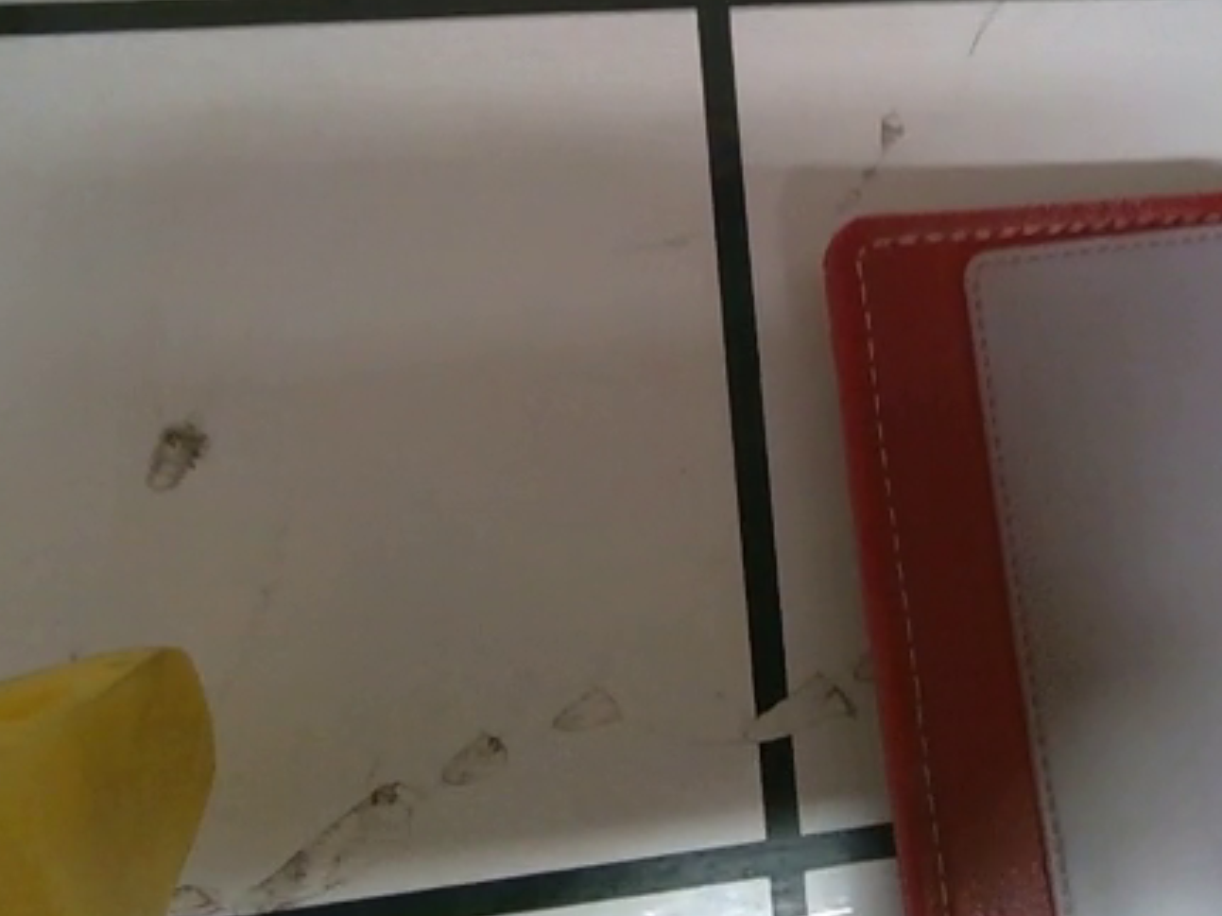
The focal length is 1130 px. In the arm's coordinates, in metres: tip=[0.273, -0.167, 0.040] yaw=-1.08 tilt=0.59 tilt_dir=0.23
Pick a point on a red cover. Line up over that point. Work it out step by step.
Red cover: pixel (922, 492)
Where the gripper would land: (706, 635)
Error right in the image ≈ 0.023 m
Error up in the image ≈ 0.016 m
Image right, in the arm's axes = (cos(yaw), sin(yaw)) = (cos(-1.08), sin(-1.08)) = (0.471, -0.882)
Image up, in the arm's axes = (-sin(yaw), cos(yaw)) = (0.882, 0.471)
Move = error right · image right + error up · image up = 0.023 · (0.471, -0.882) + 0.016 · (0.882, 0.471) = (0.025, -0.013) m
Target = tip + move = (0.273, -0.167) + (0.025, -0.013) = (0.298, -0.180) m
Distance to move = √(0.025² + (-0.013)²) = 0.028 m
Lined up before moving (within 0.02 m)? 0.028 ≥ 0.02, so no
